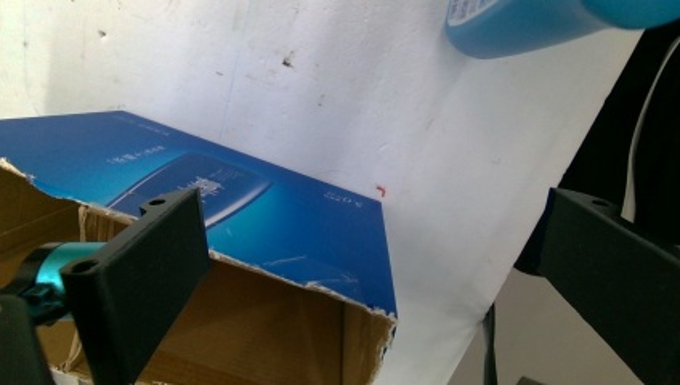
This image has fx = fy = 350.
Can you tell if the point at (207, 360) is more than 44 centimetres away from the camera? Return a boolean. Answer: false
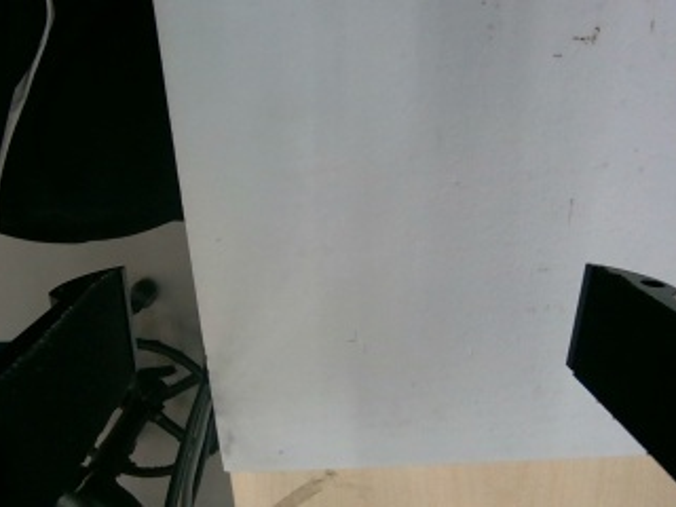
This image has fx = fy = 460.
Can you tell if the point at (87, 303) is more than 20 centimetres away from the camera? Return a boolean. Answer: false
